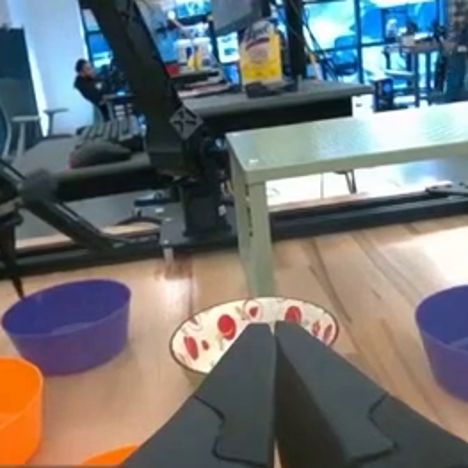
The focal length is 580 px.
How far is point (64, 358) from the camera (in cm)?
49.1
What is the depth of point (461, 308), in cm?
45.4
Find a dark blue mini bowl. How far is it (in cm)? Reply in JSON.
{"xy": [79, 303], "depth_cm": 56.6}
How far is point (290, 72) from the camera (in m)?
1.48
